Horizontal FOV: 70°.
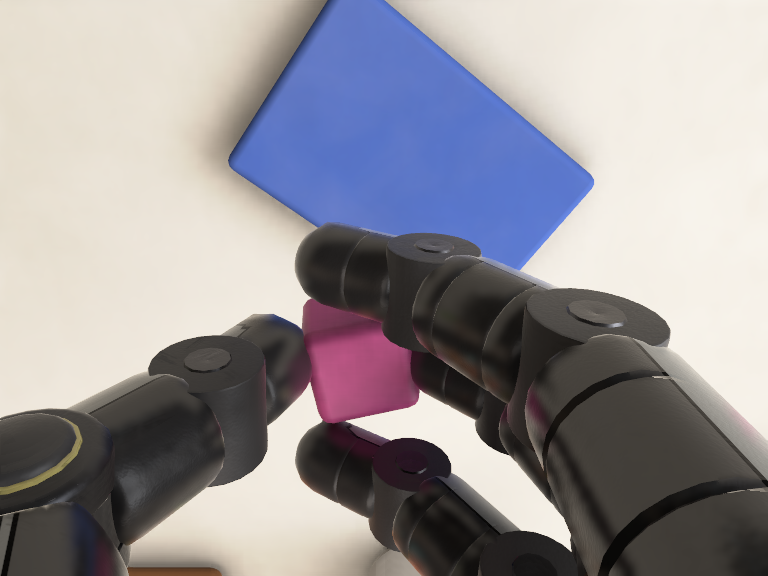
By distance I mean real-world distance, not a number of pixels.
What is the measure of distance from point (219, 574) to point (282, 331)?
0.997ft

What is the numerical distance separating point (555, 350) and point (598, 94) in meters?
0.222

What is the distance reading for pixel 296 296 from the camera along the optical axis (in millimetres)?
301

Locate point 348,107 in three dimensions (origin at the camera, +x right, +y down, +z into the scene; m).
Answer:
(-0.016, -0.081, 0.247)

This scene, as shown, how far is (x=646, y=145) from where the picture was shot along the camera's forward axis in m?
0.278

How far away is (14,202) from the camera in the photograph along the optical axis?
0.274 metres

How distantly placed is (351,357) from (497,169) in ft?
0.486

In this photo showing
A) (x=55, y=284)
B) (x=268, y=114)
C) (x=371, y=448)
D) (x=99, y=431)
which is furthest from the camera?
(x=55, y=284)

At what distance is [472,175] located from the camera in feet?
0.858

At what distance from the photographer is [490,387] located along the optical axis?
102 millimetres

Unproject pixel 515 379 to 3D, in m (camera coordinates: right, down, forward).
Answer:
(0.023, 0.016, 0.097)

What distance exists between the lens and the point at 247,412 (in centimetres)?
12.3

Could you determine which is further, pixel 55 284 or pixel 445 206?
pixel 55 284

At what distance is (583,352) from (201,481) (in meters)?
0.081

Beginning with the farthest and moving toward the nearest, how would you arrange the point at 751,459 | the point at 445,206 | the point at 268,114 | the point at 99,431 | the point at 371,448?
the point at 445,206 → the point at 268,114 → the point at 371,448 → the point at 99,431 → the point at 751,459

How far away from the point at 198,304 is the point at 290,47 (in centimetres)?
14.1

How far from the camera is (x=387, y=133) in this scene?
25.2 centimetres

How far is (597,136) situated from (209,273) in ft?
0.693

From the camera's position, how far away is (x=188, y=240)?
0.938 ft

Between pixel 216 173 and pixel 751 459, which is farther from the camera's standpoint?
pixel 216 173

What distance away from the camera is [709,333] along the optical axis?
1.059 feet

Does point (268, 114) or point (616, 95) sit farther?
point (616, 95)

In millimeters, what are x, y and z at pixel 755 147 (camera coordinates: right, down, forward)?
(189, -72, 281)
